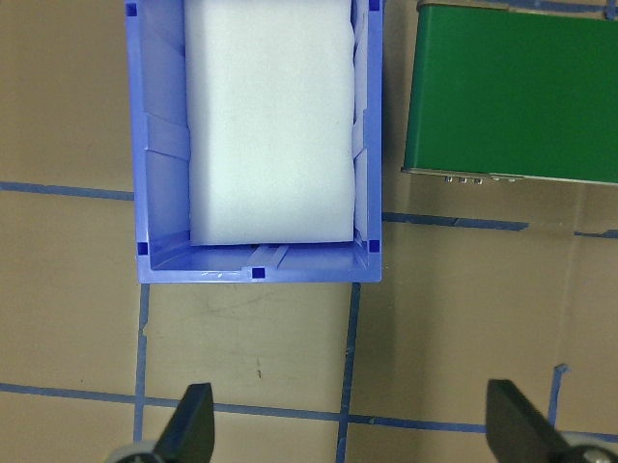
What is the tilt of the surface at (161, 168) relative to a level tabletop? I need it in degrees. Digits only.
88

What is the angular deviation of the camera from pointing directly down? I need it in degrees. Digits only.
6

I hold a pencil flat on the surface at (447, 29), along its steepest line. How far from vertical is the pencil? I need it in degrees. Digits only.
89

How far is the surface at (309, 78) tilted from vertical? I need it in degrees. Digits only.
89

